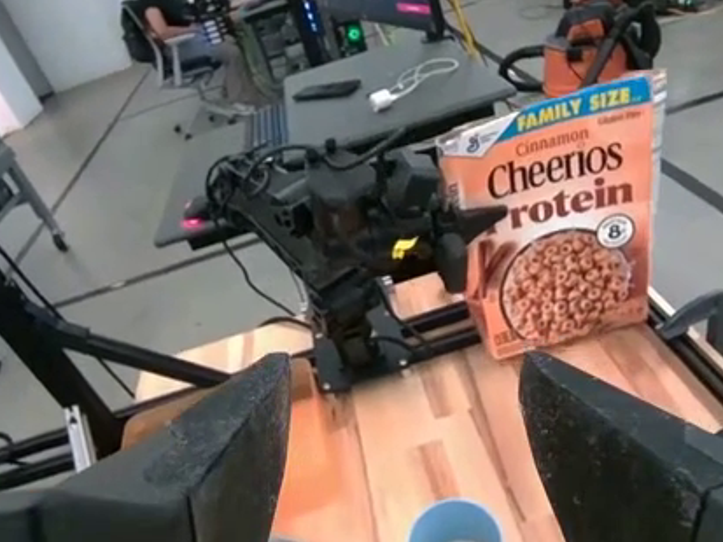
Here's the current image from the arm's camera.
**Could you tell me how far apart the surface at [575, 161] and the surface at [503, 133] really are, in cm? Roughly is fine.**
9

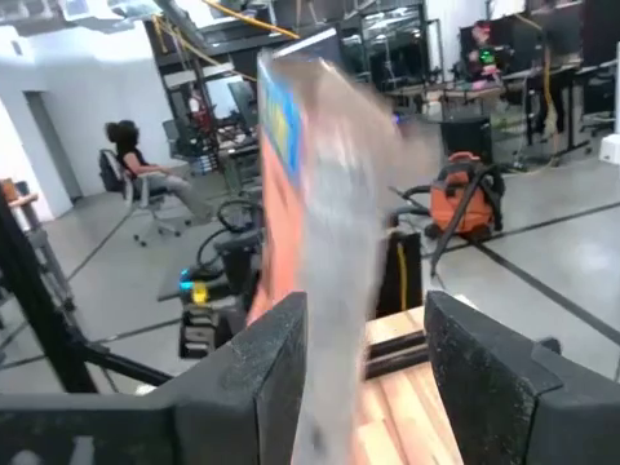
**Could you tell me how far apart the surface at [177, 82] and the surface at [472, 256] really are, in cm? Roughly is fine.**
415

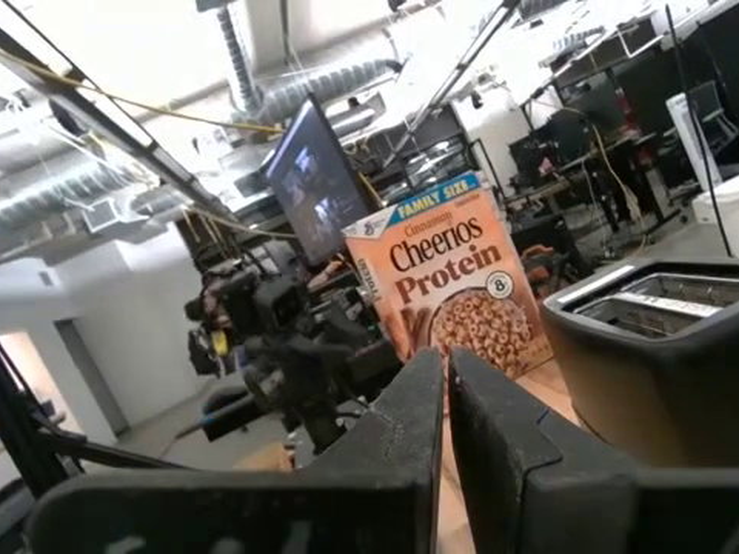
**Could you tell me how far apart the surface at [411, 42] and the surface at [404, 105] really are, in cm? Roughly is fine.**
73

